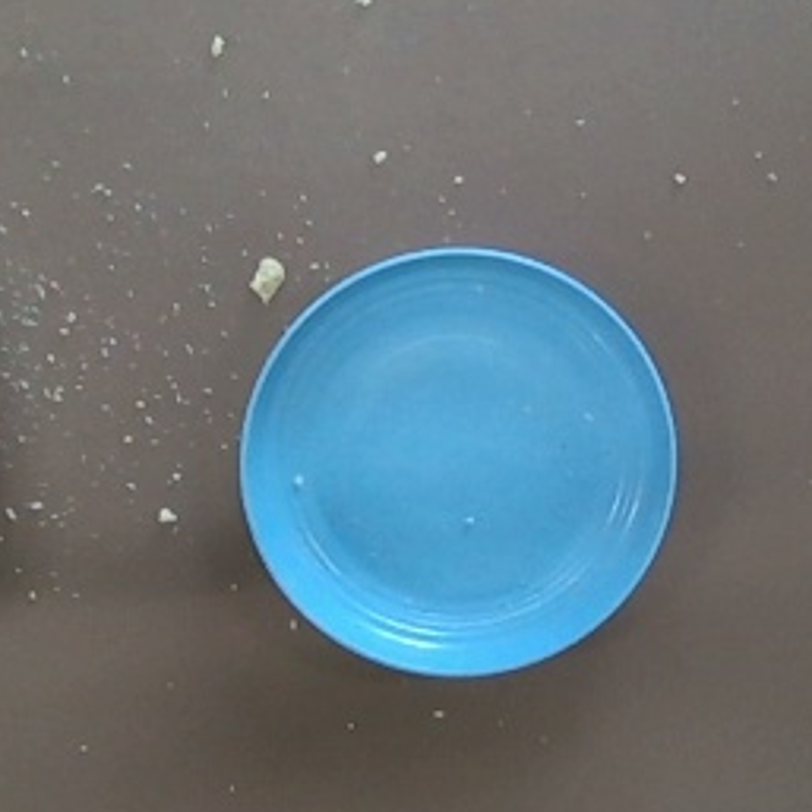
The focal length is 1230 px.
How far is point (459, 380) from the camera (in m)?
0.568
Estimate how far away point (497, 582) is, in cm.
58.4
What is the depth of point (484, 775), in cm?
60.9
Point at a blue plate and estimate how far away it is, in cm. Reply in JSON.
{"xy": [459, 428], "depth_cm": 57.2}
